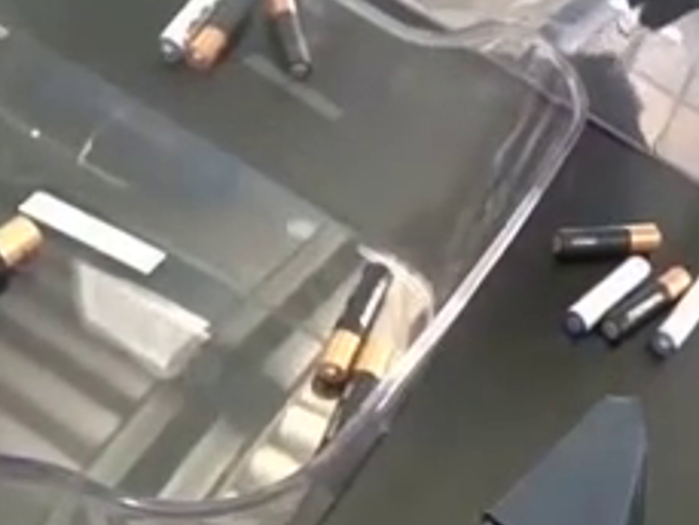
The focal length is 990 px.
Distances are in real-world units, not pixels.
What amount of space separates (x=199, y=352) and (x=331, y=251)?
61 millimetres

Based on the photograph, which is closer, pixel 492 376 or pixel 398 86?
pixel 492 376

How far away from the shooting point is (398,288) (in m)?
0.353

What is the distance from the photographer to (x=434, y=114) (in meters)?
0.412

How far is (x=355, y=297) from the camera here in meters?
0.344

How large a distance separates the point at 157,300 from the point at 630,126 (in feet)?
0.693

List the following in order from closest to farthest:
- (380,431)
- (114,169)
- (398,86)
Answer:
(380,431) → (114,169) → (398,86)

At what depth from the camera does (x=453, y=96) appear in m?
0.422

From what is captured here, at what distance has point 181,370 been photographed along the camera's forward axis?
1.054 feet

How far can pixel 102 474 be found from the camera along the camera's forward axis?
0.974 feet

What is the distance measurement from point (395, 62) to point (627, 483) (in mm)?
364

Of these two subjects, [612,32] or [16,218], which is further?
[612,32]

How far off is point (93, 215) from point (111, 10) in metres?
0.104

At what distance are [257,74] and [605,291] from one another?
0.162 meters

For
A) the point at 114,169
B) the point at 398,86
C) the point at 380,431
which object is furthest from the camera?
the point at 398,86

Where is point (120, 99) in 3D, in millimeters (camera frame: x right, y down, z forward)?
(-79, -59, 388)

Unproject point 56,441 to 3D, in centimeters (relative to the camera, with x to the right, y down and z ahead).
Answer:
(-7.9, 5.0, 30.2)

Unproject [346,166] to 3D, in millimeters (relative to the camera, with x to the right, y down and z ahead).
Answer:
(1, -36, 386)

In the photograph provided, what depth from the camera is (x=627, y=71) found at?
1.322 ft

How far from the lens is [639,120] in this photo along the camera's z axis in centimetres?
41.4

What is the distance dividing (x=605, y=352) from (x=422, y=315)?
6.8 centimetres

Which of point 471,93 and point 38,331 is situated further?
point 471,93

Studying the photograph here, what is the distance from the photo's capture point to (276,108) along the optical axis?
1.306ft
